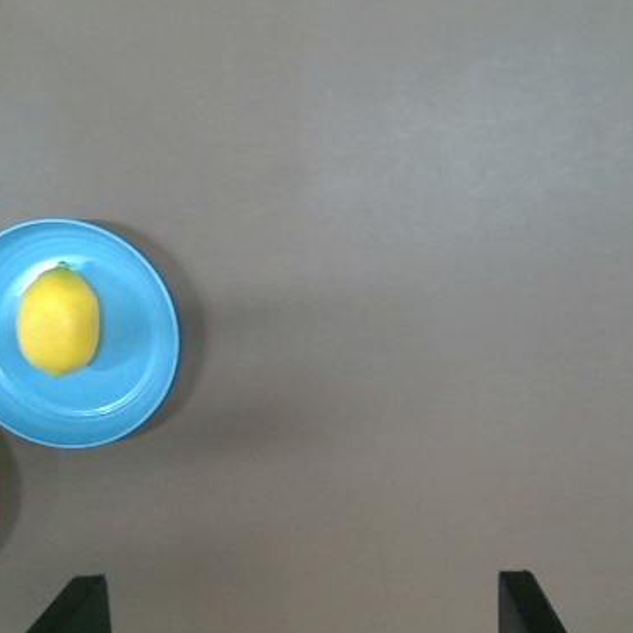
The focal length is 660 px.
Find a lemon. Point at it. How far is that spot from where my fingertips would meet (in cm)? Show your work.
Where the fingertips would meet: at (306, 582), depth ≈ 16.4 cm
Lemon: at (59, 308), depth ≈ 51.9 cm
Forward = object depth - fingertip depth = 51.9 - 16.4 = 35.5 cm
Right of the fingertips ≈ -21.8 cm
Down from the fingertips ≈ -8.5 cm
Straight-line distance = √(forward² + right² + down²) = √(35.5² + (-21.8)² + (-8.5)²) = 42.5 cm
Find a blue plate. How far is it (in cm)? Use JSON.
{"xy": [93, 406], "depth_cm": 58.7}
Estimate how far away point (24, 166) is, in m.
0.562
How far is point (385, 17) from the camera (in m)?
0.535
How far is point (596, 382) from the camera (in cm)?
58.5
